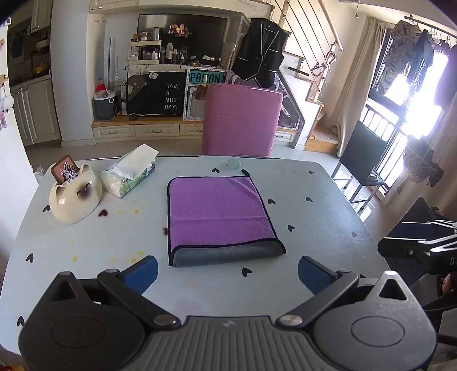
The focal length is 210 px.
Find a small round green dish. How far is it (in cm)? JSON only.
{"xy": [234, 163], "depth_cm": 78.0}
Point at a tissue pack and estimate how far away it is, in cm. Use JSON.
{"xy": [128, 174], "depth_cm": 57.6}
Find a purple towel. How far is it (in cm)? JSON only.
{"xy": [218, 211], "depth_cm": 61.3}
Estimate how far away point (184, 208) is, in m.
0.60
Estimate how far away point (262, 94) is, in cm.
181.5
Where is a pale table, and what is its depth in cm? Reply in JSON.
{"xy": [328, 217], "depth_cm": 69.0}
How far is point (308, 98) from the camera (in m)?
2.10
